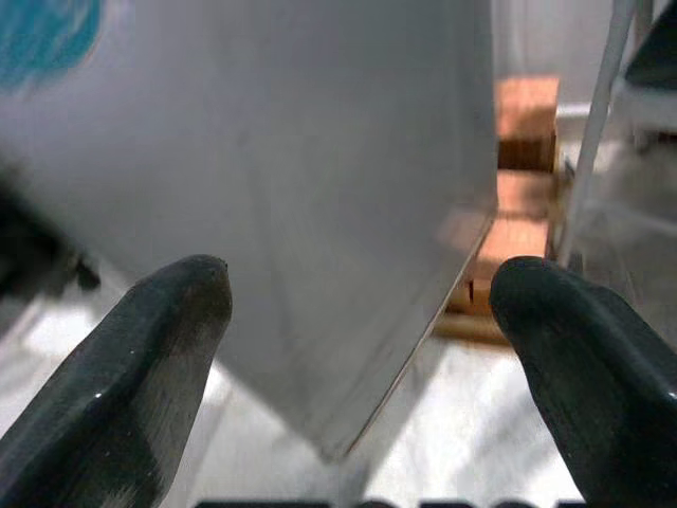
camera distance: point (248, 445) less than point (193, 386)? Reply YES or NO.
NO.
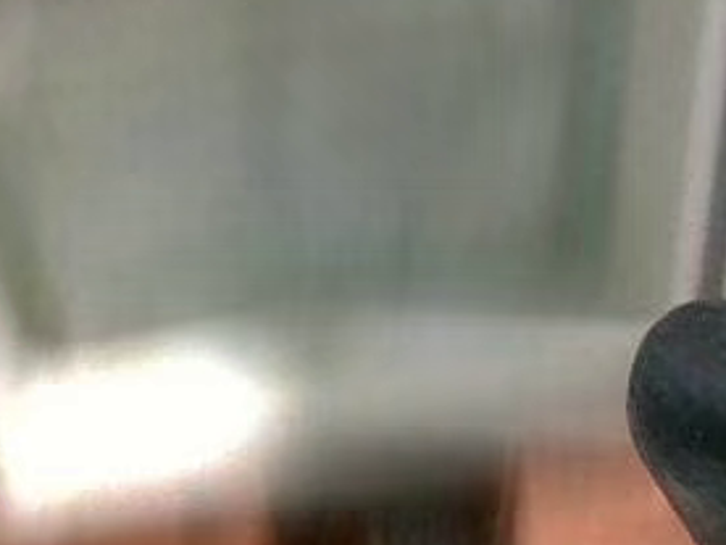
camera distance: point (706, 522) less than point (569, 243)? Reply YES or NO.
YES.
